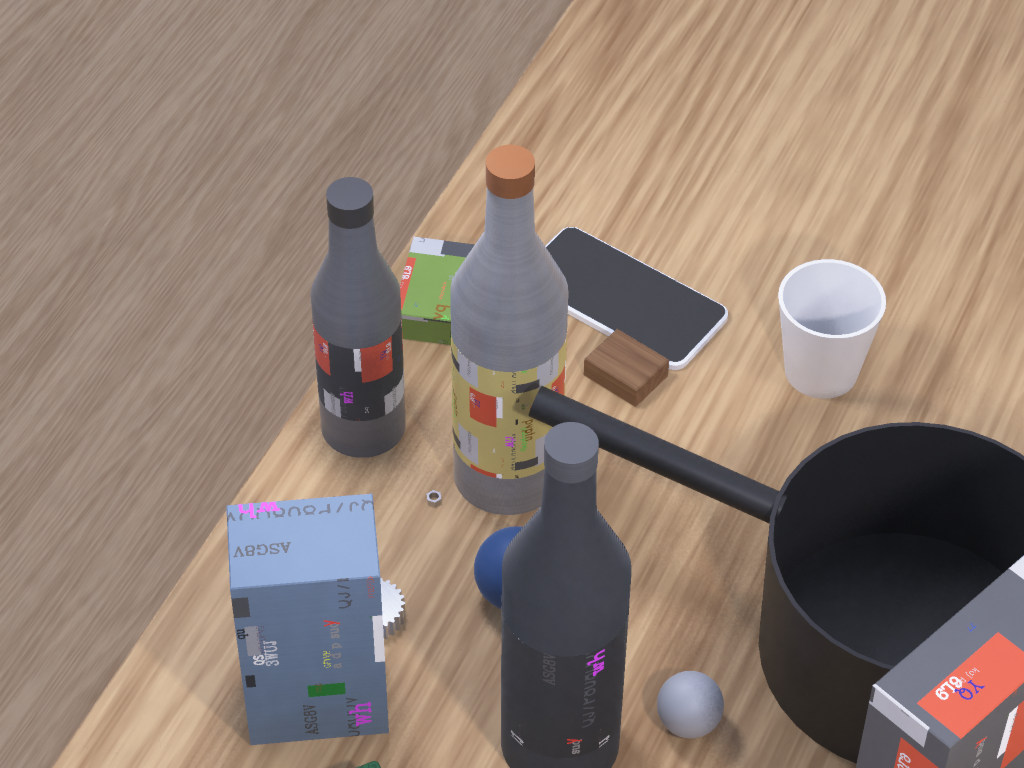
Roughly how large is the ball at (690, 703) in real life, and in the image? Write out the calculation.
True span ≈ 4.2 cm
Opposite edges: (690, 671), (690, 738)
Span in the image = 738 − 671 = 67 px
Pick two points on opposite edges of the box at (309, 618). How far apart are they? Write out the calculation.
True span ≈ 8.8 cm
Opposite edges: (235, 625), (381, 613)
Span in the image = √((381 − 235)² + (625 − 613)²) = 146 px
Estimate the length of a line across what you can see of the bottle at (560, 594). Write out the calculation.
True span ≈ 7.4 cm
Opposite edges: (502, 594), (629, 596)
Span in the image = √((629 − 502)² + (596 − 594)²) = 127 px
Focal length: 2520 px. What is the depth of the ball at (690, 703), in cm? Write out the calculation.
Distance from the camera = focal length × true span ÷ span in the image = 2520 × 4.2 ÷ 67 = 158.0 cm
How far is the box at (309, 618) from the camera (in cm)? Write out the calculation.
Distance from the camera = focal length × true span ÷ span in the image = 2520 × 8.8 ÷ 146 = 151.9 cm
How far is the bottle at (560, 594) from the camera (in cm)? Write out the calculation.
Distance from the camera = focal length × true span ÷ span in the image = 2520 × 7.4 ÷ 127 = 146.8 cm
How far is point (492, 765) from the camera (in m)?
1.605
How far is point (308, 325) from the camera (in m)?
3.090
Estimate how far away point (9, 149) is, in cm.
328.8
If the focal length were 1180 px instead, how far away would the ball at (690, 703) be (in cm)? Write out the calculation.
Distance from the camera = focal length × true span ÷ span in the image = 1180 × 4.2 ÷ 67 = 74.0 cm
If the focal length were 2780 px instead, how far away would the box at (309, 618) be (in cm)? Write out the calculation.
Distance from the camera = focal length × true span ÷ span in the image = 2780 × 8.8 ÷ 146 = 167.6 cm
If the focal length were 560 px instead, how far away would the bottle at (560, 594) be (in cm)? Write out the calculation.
Distance from the camera = focal length × true span ÷ span in the image = 560 × 7.4 ÷ 127 = 32.6 cm
